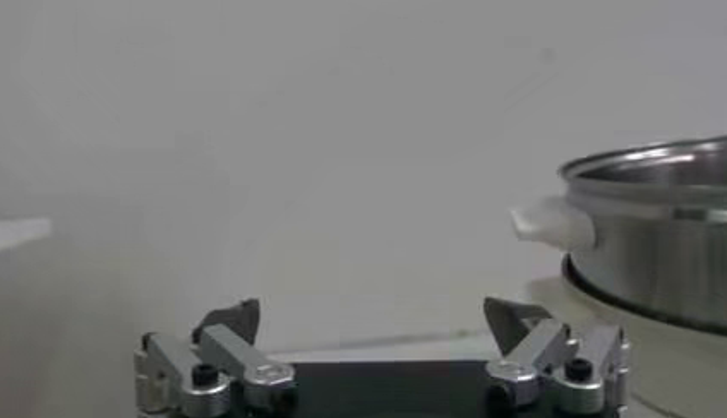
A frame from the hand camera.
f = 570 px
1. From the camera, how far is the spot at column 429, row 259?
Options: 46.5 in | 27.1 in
27.1 in
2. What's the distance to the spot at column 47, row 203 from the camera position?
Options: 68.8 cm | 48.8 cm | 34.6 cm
68.8 cm
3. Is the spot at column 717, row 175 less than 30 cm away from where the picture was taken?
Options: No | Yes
No
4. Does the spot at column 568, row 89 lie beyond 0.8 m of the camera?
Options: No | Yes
No
